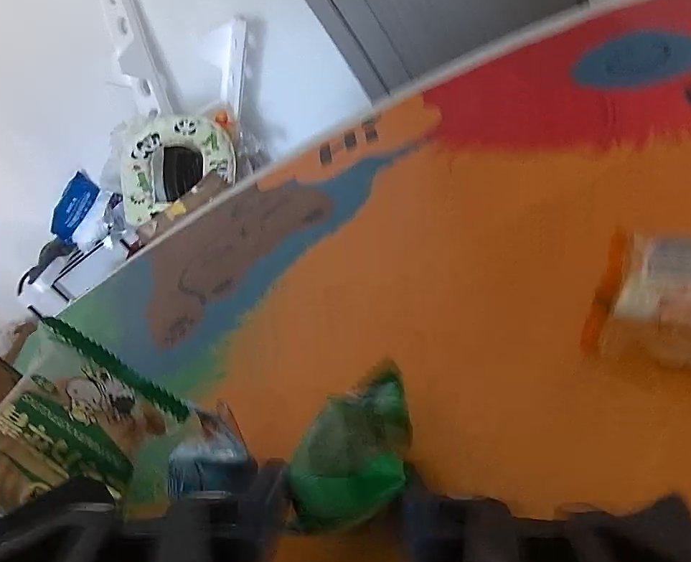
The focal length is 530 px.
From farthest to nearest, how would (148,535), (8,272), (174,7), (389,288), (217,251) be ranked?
1. (8,272)
2. (174,7)
3. (217,251)
4. (389,288)
5. (148,535)

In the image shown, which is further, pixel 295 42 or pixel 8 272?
pixel 8 272

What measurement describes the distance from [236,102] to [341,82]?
0.361 meters

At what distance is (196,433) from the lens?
18.6cm

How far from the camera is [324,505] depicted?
120 mm

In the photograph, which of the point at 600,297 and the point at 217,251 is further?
the point at 217,251

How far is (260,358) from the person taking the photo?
25.9 cm

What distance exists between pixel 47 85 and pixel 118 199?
1.862ft

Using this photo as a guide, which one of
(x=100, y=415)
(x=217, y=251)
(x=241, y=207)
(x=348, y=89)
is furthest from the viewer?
(x=348, y=89)

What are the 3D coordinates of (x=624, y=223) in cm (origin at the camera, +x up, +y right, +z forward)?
(2.6, 11.1, 19.4)

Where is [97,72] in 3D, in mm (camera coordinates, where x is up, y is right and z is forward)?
(755, -856, 1649)

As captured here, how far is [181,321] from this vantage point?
33.9 cm

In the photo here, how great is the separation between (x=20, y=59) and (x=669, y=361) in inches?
82.49

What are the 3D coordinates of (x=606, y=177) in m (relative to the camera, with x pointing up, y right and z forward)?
(0.049, 0.117, 0.219)

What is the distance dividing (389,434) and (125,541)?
2.99 inches

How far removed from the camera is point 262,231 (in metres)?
0.364

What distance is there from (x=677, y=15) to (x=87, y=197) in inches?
78.67

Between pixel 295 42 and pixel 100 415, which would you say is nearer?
pixel 100 415

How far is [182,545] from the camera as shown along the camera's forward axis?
0.240 feet

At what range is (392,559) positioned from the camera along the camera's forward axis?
5.77 inches

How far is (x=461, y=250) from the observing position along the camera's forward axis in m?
0.237

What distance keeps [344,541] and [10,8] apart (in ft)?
6.728

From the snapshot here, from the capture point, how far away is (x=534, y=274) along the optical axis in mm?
202
